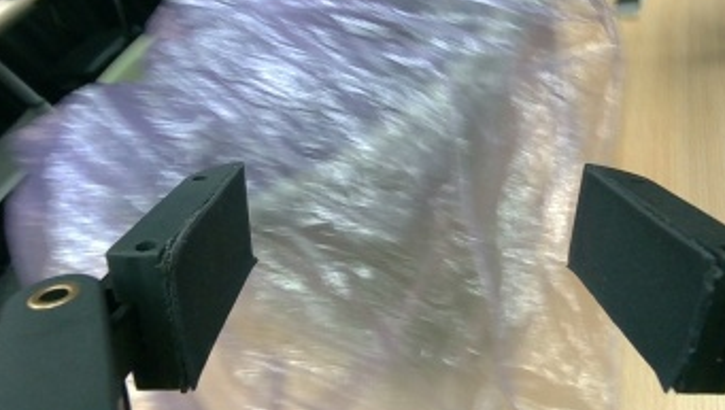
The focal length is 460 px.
**Question:** From the surface at 28,47, how far is the surface at 664,60? Report lengths in cm.
**Answer:** 224.6

**Question:** How much distance separates the camera from the surface at 549,379? Report lengths in cm.
**Answer:** 24.3

**Question:** Say the depth of the surface at 564,351. Report lengths in cm.
**Answer:** 24.7

